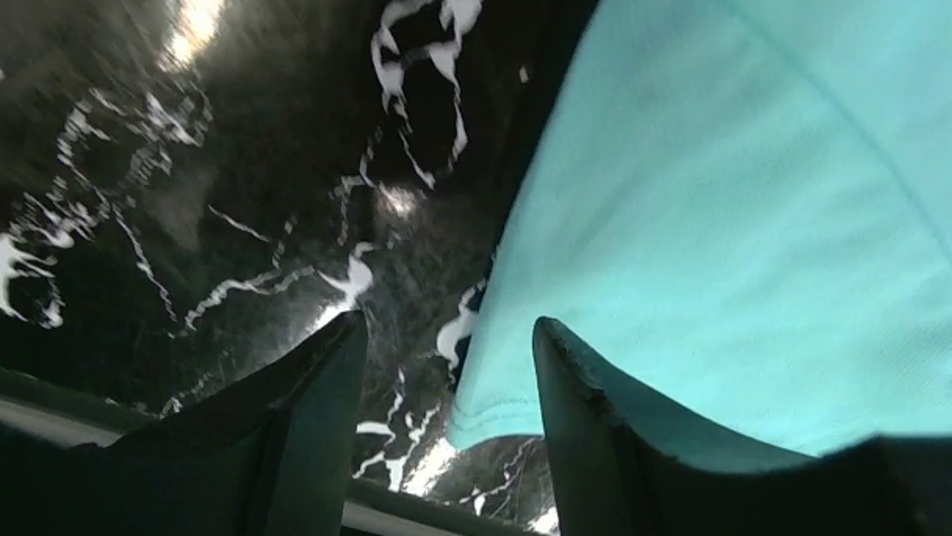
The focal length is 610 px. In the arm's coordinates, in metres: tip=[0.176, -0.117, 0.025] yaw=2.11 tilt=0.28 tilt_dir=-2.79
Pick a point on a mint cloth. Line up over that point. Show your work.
Mint cloth: pixel (733, 217)
Going straight down, the gripper lands at: (446, 289)
Error right in the picture ≈ 0.073 m
Error up in the picture ≈ 0.022 m
Picture right, in the arm's axes = (cos(yaw), sin(yaw)) = (cos(2.11), sin(2.11)) = (-0.513, 0.858)
Picture up, in the arm's axes = (-sin(yaw), cos(yaw)) = (-0.858, -0.513)
Move = error right × picture right + error up × picture up = 0.073 × (-0.513, 0.858) + 0.022 × (-0.858, -0.513) = (-0.056, 0.051) m
New position = tip + move = (0.176, -0.117) + (-0.056, 0.051) = (0.120, -0.066) m
Distance to move = √((-0.056)² + 0.051²) = 0.076 m
Already lined up (within 0.02 m)? 0.076 ≥ 0.02, so no
